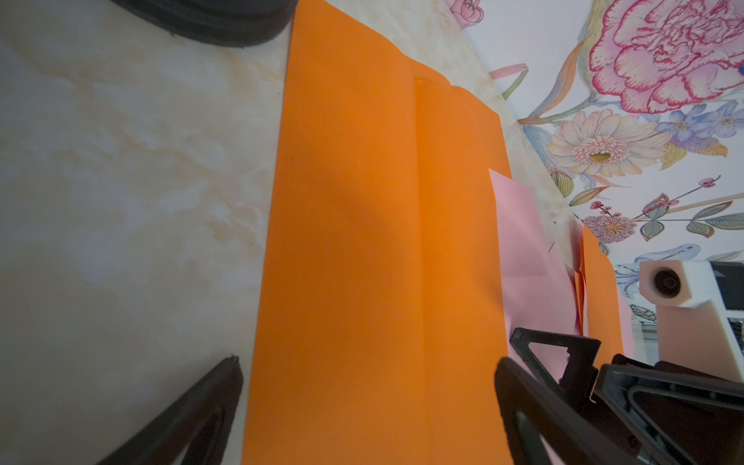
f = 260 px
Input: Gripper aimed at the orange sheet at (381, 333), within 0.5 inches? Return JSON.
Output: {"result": false}
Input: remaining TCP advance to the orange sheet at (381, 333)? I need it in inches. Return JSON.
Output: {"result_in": 1.5}
